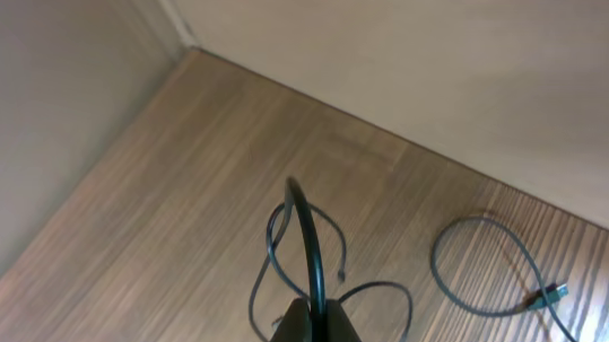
Query: The spot at pixel (14, 112) is how far from the camera? Answer in a sentence.
Result: The estimated depth of the spot at pixel (14, 112) from the camera is 17.6 in.
Query: Could you tell me how far apart the spot at pixel (301, 156) and the spot at pixel (116, 182) really are? Answer in a sentence.
Result: A straight line from the spot at pixel (301, 156) to the spot at pixel (116, 182) would be 10.6 in long.
Query: What's the z-distance of the spot at pixel (208, 319) from the camera? Answer in a sentence.
Result: In this image, the depth of the spot at pixel (208, 319) is roughly 17.0 in.
Query: If I'm looking through this camera, how far away is the spot at pixel (449, 126)? Answer in a sentence.
Result: Looking through the camera, the spot at pixel (449, 126) is about 15.8 in away.
Query: How far away does the spot at pixel (203, 244) sit from the point where this was shot? Answer in a sentence.
Result: The spot at pixel (203, 244) is at a depth of 18.6 in.
Query: how far is it the spot at pixel (208, 319) to the spot at pixel (335, 111)
Answer in a sentence.
Result: The distance from the spot at pixel (208, 319) to the spot at pixel (335, 111) is 12.4 in.
Query: In this picture, how far from the camera is the spot at pixel (116, 182)? Answer in a sentence.
Result: Looking through the camera, the spot at pixel (116, 182) is about 20.9 in away.
